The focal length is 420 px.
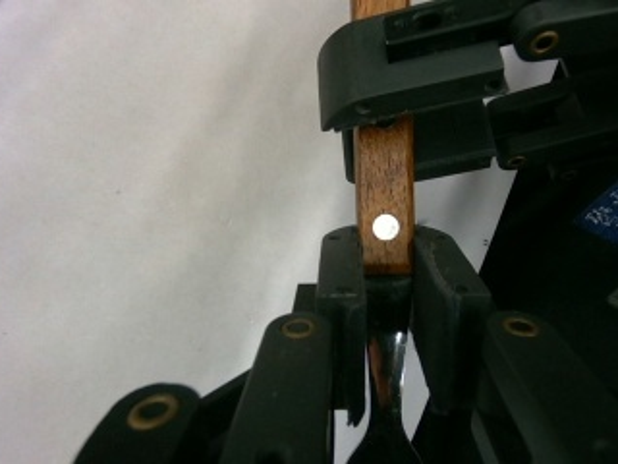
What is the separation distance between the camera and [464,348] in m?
0.068

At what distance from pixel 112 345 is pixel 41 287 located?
3.2 cm

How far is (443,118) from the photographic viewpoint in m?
0.101

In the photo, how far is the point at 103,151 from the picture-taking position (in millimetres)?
167

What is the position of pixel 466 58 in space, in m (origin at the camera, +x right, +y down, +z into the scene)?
(0.027, -0.030, 0.070)

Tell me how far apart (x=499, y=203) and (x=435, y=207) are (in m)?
0.030

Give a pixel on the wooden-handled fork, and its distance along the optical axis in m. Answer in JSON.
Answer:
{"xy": [385, 182], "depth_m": 0.088}

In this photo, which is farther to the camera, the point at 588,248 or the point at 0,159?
the point at 588,248

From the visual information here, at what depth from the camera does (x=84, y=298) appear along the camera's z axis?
6.23 inches

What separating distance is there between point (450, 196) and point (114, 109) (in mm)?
141

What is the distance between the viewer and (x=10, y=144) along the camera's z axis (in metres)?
0.164

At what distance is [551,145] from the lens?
11.5 cm

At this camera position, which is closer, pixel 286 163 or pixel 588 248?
pixel 286 163

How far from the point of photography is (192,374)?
0.158 m

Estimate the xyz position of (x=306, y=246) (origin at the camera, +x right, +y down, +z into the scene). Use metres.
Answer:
(-0.001, 0.006, 0.169)

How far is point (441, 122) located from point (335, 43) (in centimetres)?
3.4

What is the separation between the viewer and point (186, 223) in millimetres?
166
